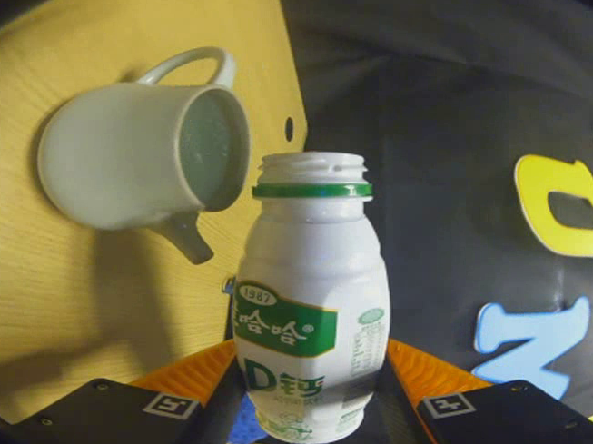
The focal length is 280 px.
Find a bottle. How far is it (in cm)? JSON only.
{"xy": [310, 298], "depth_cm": 8.2}
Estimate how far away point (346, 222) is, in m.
0.085
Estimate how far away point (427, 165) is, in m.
0.511
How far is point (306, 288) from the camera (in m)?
0.082
